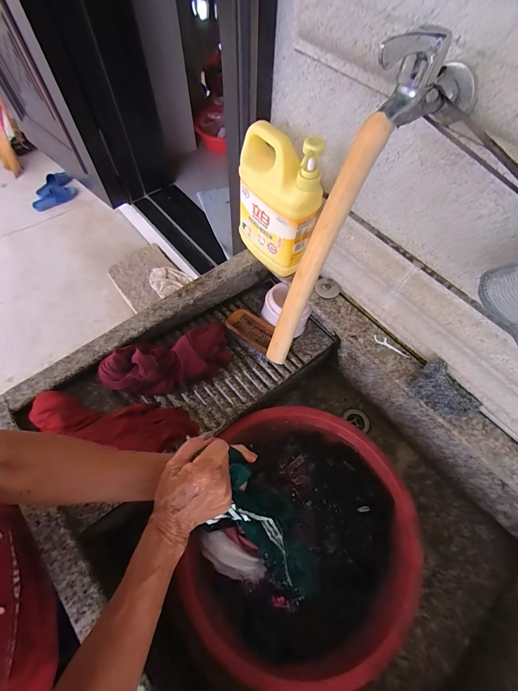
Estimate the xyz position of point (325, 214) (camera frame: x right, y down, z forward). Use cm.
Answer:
(6.0, -11.8, 27.4)

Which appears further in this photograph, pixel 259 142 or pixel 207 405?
pixel 207 405

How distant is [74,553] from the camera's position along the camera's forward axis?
0.38 meters

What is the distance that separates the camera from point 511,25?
23.4 cm

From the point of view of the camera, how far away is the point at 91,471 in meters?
0.33

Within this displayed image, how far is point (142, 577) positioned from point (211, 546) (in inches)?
8.42

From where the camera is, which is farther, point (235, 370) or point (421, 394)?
point (235, 370)

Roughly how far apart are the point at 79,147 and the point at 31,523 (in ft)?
5.23

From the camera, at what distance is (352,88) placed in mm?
368

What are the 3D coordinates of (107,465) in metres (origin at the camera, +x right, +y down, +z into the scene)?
(-0.169, 0.133, 0.338)

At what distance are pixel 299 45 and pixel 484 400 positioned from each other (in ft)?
1.80

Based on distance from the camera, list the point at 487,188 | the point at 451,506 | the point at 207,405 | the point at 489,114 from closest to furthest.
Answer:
1. the point at 489,114
2. the point at 487,188
3. the point at 207,405
4. the point at 451,506

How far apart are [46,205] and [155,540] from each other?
2141mm

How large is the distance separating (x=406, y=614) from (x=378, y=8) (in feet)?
2.37

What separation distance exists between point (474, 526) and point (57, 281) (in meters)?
1.91

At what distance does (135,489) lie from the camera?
352 millimetres

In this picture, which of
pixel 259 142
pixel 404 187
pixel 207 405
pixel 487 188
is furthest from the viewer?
pixel 207 405

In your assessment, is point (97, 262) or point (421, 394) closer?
point (421, 394)

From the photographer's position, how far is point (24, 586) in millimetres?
369

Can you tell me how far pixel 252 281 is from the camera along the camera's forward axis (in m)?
0.69

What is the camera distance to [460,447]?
549mm

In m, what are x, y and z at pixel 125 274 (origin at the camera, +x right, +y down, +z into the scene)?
(-0.613, -0.328, 1.400)

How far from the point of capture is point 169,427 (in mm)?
453
